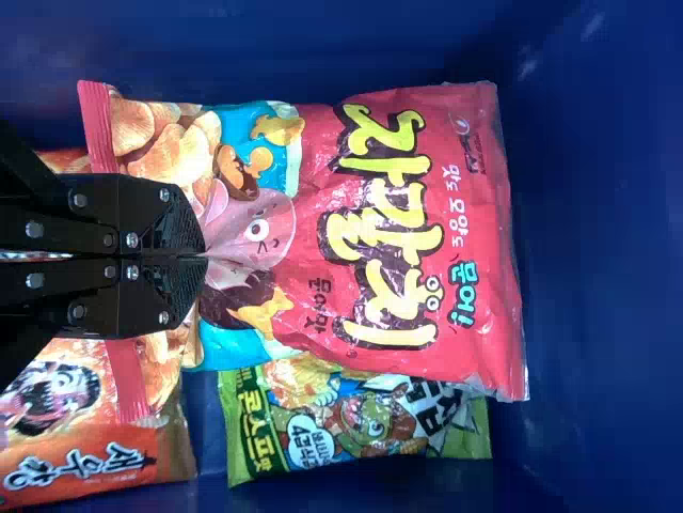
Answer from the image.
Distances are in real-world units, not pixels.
Compute the norm of the vector from the point at (551, 73) to the point at (480, 66). Roughly 4.8 centimeters
what's the real distance the point at (537, 154) to the point at (118, 70) Roughly 28.1 centimeters
Range to the point at (354, 57)? Roughly 27.5 centimeters
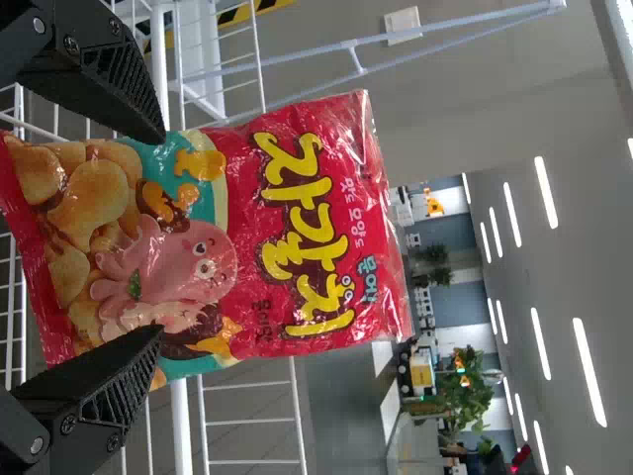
Compute the norm of the vector from the point at (479, 97) to the point at (593, 93). Roughly 39.6 centimeters
what's the real distance the point at (135, 259) to the point at (323, 65) Roughly 139.8 centimeters
Range to the point at (135, 259)? Roughly 20.6 centimeters
